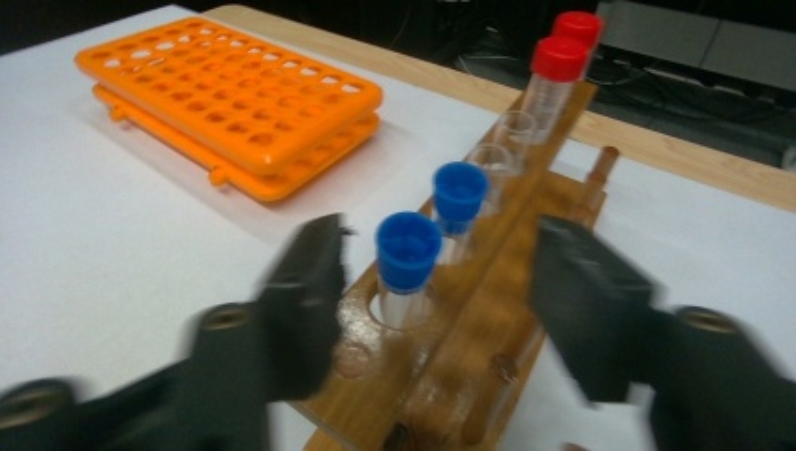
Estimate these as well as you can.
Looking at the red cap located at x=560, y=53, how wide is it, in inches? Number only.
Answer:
0.8
